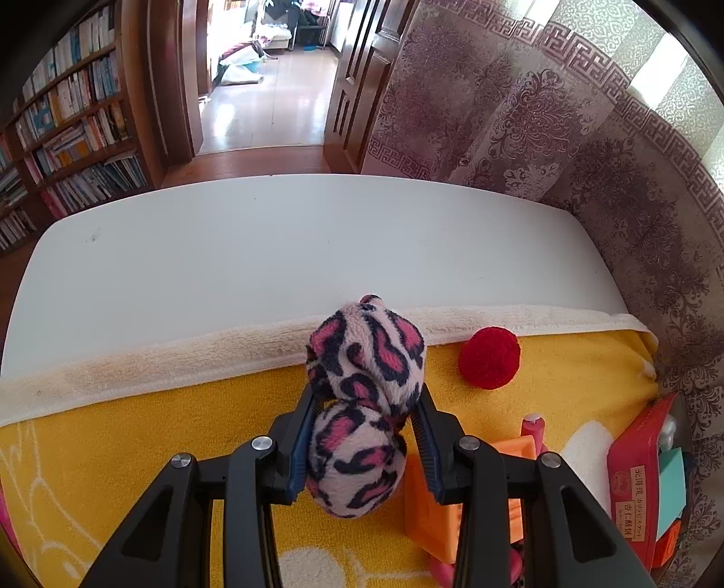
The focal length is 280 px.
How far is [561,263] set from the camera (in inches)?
10.71

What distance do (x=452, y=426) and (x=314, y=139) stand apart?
1.726m

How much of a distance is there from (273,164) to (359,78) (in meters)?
0.633

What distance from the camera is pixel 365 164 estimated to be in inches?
23.95

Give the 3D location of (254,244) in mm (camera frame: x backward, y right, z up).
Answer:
(-190, -84, 55)

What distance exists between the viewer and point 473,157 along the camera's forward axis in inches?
12.83

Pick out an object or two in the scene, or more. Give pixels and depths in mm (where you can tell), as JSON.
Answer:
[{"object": "white table", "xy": [272, 249], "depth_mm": 191}, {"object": "yellow blanket", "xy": [136, 430]}]

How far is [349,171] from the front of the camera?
1.009 metres

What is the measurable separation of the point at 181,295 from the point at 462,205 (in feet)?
0.905

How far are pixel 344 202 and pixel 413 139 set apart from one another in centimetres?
40.8

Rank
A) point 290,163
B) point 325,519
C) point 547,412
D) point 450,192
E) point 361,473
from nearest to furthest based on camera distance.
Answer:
point 361,473
point 325,519
point 547,412
point 450,192
point 290,163

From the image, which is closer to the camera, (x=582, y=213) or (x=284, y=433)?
(x=284, y=433)

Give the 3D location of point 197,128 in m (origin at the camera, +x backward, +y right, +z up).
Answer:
(-1.031, -0.917, 1.027)

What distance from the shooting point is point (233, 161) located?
44.83 inches

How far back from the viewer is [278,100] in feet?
5.133

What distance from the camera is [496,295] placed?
21.8 centimetres

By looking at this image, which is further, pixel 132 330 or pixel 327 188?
pixel 327 188

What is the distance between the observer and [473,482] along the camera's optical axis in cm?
6.0
